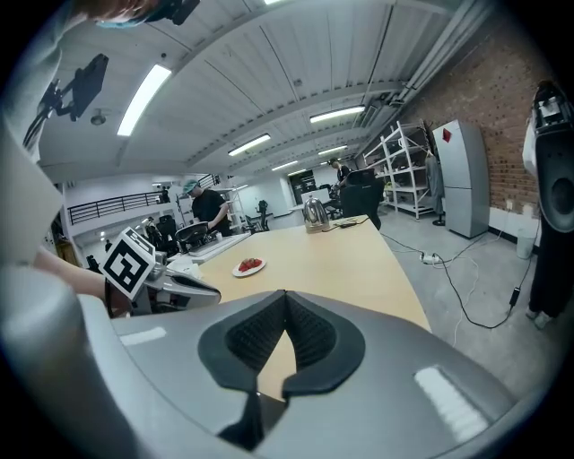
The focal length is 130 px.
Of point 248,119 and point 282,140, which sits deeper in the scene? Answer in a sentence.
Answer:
My answer is point 282,140.
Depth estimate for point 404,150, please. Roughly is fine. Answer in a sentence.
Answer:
Its depth is about 2.0 meters.
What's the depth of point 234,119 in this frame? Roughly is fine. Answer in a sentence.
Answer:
I'd estimate 2.3 meters.
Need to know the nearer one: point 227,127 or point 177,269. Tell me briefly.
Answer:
Should be point 177,269.
